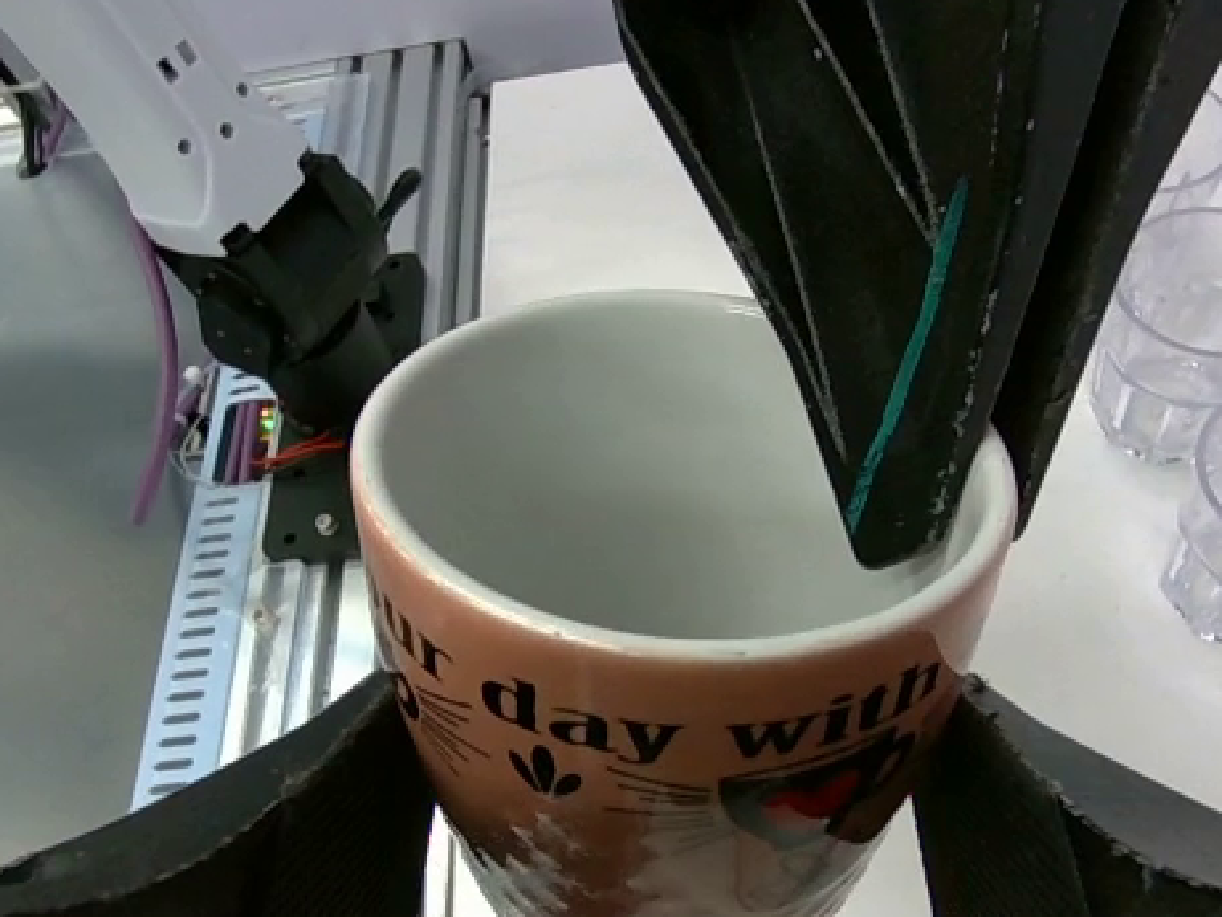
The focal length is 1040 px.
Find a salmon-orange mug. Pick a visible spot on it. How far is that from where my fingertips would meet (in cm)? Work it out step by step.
Where the fingertips would meet: pixel (673, 680), depth ≈ 14.9 cm
Salmon-orange mug: pixel (671, 706), depth ≈ 8.8 cm
Ahead = object depth - fingertip depth = 8.8 - 14.9 = -6.1 cm
Right of the fingertips ≈ 0.1 cm
Down from the fingertips ≈ -0.6 cm
Straight-line distance = √(ahead² + right² + down²) = √((-6.1)² + 0.1² + (-0.6)²) = 6.1 cm
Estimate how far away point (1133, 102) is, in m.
0.100
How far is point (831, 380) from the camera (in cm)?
12.2
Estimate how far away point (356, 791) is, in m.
0.110
